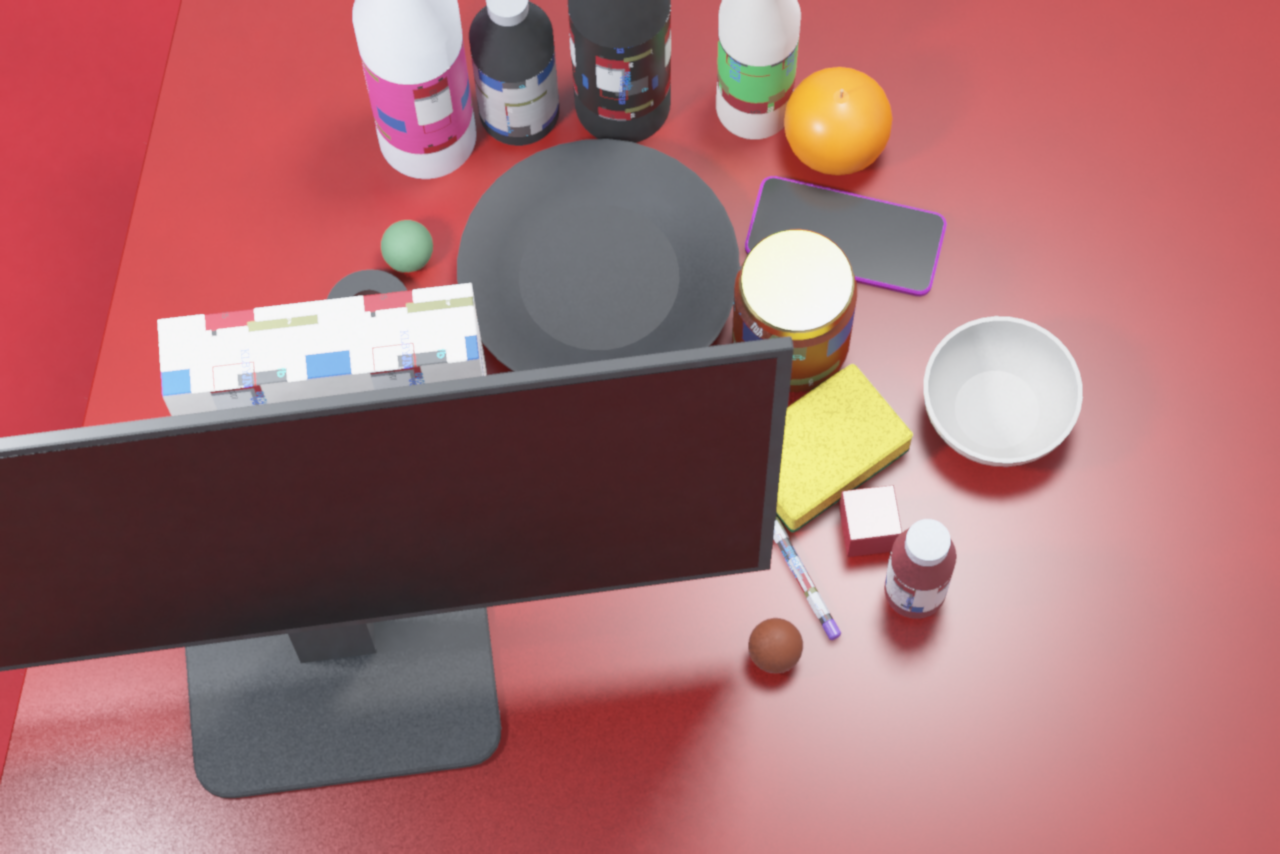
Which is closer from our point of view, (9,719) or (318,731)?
(318,731)

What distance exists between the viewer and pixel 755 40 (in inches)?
77.21

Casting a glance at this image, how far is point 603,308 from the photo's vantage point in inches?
80.28

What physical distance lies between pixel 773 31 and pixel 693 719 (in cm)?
50.3

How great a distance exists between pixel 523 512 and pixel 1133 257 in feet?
2.024

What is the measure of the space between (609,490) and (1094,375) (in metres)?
0.515

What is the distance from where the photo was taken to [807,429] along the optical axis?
1.971 metres

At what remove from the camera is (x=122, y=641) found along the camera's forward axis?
1.802 meters

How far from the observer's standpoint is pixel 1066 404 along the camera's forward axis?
6.508 feet

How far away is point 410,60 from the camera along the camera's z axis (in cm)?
191.6

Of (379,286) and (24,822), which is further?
(379,286)

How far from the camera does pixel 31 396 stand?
2.880 m

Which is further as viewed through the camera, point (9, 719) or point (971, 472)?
point (9, 719)

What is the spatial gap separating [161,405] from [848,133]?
556mm

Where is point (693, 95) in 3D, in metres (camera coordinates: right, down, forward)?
(0.042, -0.261, 2.111)

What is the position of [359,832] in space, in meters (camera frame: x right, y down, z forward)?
(-0.198, 0.287, 1.895)

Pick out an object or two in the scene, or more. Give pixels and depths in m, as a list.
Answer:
- monitor [380, 545]: 1.696 m
- sponge [836, 445]: 1.966 m

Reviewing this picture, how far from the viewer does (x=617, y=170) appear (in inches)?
81.51
